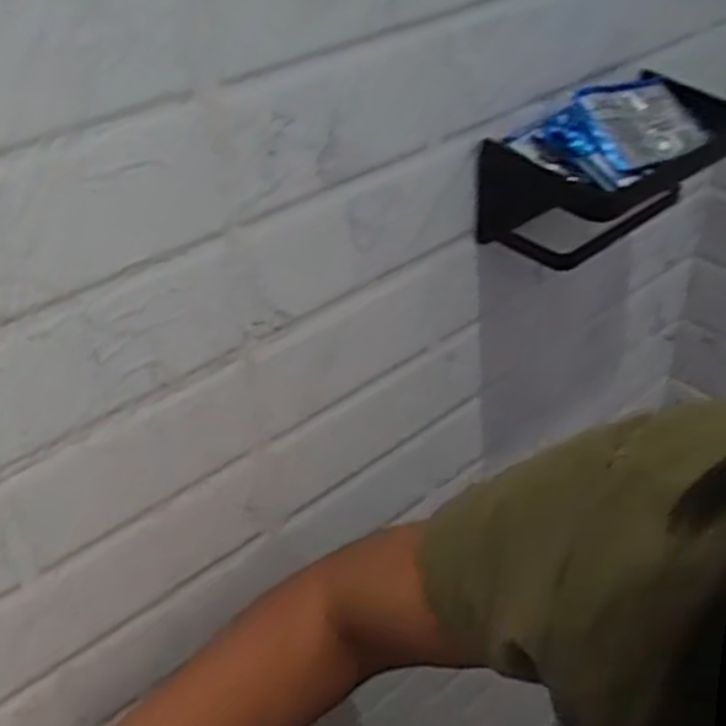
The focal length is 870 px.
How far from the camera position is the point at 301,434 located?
0.56 metres

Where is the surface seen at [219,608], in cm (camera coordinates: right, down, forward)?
(-9.7, 16.5, 58.5)

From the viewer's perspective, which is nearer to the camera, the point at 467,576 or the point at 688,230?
the point at 467,576

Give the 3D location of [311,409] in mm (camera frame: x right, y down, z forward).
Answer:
(-33, 30, 560)

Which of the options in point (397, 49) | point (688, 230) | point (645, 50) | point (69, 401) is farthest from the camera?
point (688, 230)

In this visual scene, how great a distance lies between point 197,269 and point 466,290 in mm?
232

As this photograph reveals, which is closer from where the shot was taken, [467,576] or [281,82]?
[467,576]

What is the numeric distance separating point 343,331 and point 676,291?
443 mm

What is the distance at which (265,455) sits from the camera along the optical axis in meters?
0.54

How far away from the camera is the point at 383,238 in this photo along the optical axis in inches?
20.93

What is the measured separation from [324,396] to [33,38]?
289 mm

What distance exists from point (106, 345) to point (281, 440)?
159 millimetres

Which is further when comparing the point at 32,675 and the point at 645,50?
the point at 645,50

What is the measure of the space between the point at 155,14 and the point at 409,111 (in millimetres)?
180

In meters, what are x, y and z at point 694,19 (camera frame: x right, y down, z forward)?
(0.250, -0.260, 0.649)

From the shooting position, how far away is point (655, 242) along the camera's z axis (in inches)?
30.40

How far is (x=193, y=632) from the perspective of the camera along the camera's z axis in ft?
1.90

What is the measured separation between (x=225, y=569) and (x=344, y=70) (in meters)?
0.32

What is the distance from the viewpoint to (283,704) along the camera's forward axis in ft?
1.59

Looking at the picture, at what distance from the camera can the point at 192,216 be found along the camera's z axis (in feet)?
1.42

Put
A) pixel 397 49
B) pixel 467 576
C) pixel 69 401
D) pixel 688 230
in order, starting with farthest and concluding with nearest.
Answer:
pixel 688 230 > pixel 397 49 > pixel 69 401 > pixel 467 576

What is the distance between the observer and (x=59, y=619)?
0.50 m

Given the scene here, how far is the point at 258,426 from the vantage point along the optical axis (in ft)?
1.76
